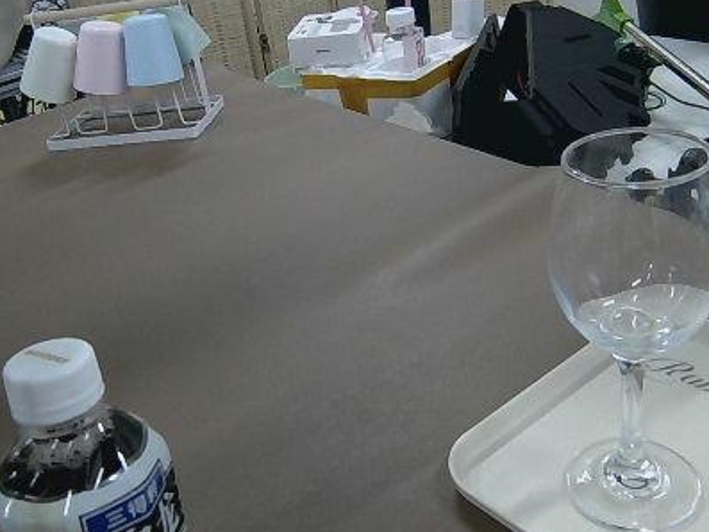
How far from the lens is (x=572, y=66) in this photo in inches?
37.98

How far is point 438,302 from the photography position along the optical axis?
2.144ft

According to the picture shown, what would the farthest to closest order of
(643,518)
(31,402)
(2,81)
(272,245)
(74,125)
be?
(2,81) > (74,125) > (272,245) > (643,518) > (31,402)

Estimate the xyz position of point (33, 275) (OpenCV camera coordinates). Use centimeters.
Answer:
(-31.9, 1.0, 80.0)

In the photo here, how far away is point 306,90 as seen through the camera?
4.089ft

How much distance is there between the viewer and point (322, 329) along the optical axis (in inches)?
25.39

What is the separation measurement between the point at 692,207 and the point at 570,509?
188 mm

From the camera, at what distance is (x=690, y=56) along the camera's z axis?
1.374 m

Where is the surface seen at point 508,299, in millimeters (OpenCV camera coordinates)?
(117, 25, 645)

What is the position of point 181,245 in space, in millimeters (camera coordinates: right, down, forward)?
(-172, -20, 811)

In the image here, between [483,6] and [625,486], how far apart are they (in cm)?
93.0

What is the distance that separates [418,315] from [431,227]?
0.142 metres

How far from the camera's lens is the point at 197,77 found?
111.7 centimetres

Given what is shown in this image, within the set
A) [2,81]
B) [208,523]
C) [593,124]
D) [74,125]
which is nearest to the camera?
[208,523]

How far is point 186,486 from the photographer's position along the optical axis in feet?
1.686

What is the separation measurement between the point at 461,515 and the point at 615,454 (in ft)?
0.303

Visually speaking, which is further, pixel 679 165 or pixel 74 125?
pixel 74 125

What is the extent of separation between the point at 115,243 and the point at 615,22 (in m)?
0.859

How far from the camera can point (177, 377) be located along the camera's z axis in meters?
0.615

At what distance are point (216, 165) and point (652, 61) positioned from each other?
2.020 ft

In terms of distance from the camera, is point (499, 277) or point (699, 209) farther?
point (499, 277)

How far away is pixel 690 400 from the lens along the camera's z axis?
520 millimetres

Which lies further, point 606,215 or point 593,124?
point 593,124
